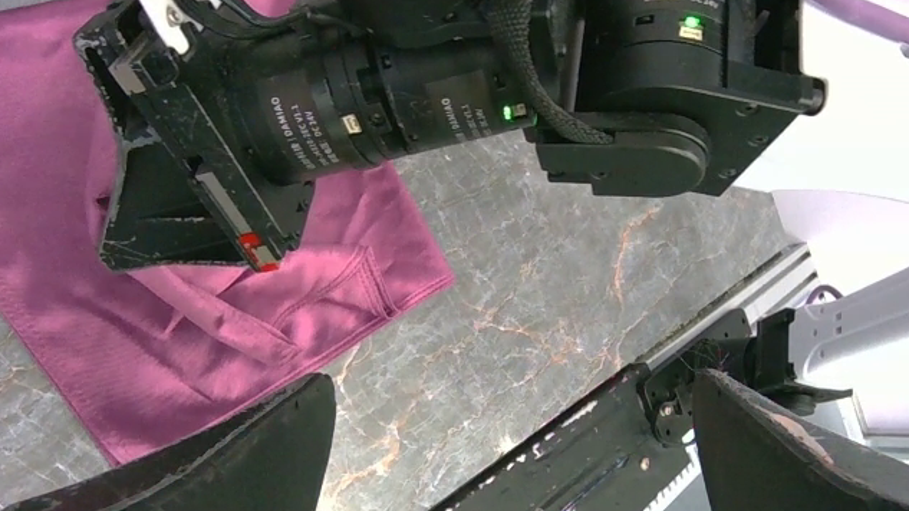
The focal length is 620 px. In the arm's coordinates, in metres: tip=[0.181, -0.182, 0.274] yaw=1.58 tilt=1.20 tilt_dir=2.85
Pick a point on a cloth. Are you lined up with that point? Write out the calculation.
Cloth: pixel (164, 345)
Going straight down, the gripper lands at: (232, 416)
Gap right in the image ≈ -0.040 m
Gap up in the image ≈ 0.038 m
Image right, in the arm's axes = (cos(yaw), sin(yaw)) = (cos(1.58), sin(1.58)) = (-0.009, 1.000)
Image up, in the arm's axes = (-sin(yaw), cos(yaw)) = (-1.000, -0.009)
Move = gap right × image right + gap up × image up = -0.040 × (-0.009, 1.000) + 0.038 × (-1.000, -0.009) = (-0.038, -0.040) m
Target = tip + move = (0.181, -0.182) + (-0.038, -0.040) = (0.143, -0.222) m
Distance to move = √((-0.038)² + (-0.040)²) = 0.055 m
Lined up (within 0.02 m)? 0.055 ≥ 0.02, so no
